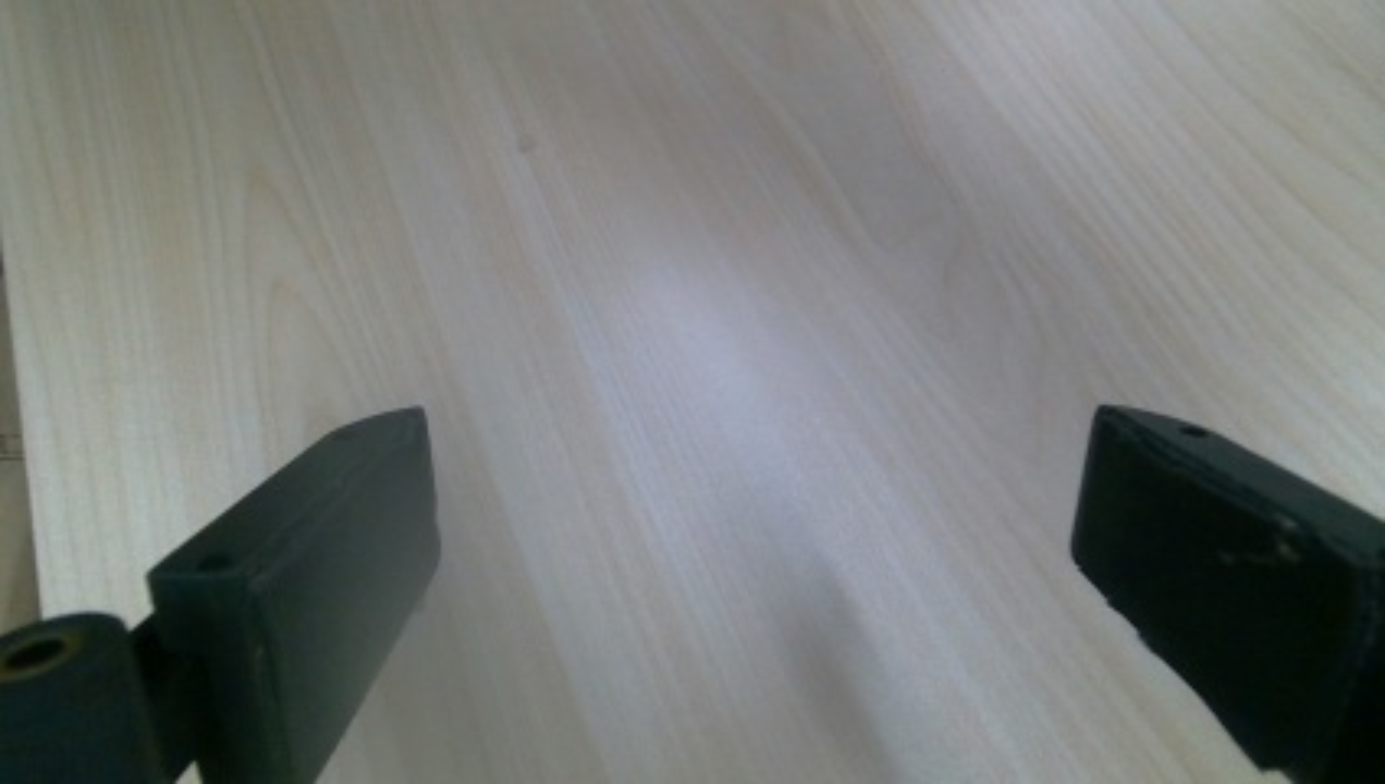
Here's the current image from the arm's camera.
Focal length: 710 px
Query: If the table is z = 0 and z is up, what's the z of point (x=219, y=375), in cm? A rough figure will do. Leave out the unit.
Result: 0
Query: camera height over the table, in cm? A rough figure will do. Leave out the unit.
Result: 17
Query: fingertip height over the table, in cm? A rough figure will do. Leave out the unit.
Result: 7
